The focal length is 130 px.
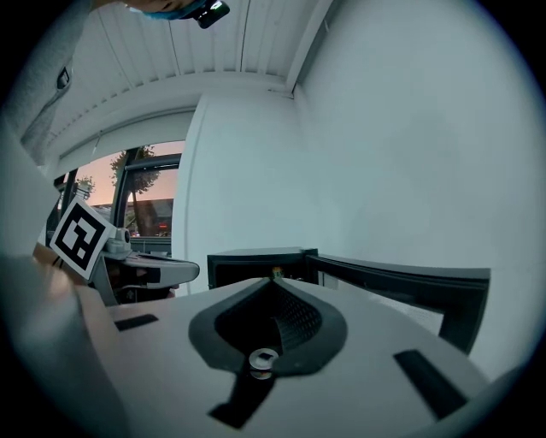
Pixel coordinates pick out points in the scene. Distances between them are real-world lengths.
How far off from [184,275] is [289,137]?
46.87 inches

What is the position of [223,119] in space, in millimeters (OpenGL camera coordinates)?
(-439, 874, -924)

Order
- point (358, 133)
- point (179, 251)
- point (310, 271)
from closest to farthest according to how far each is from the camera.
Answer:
point (310, 271)
point (358, 133)
point (179, 251)

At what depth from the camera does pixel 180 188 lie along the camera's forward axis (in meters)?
0.767

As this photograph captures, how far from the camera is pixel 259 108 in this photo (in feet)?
3.321

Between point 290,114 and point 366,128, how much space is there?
2.892ft

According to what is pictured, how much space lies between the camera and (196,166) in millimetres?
823

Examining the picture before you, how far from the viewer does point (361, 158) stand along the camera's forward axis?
552 mm

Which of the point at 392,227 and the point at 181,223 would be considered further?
the point at 181,223

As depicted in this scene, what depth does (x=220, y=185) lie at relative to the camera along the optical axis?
832 millimetres

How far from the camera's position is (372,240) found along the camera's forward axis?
0.532 meters

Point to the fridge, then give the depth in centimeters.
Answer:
[252, 261], 42.1 centimeters

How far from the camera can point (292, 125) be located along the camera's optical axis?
103.7cm

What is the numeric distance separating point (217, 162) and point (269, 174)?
0.392 meters

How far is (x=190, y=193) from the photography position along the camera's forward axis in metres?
0.786

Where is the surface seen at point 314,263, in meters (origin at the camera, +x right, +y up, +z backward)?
(0.108, -0.115, -0.318)

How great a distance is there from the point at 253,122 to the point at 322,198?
88.0 centimetres

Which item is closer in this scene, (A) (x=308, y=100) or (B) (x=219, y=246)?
(B) (x=219, y=246)
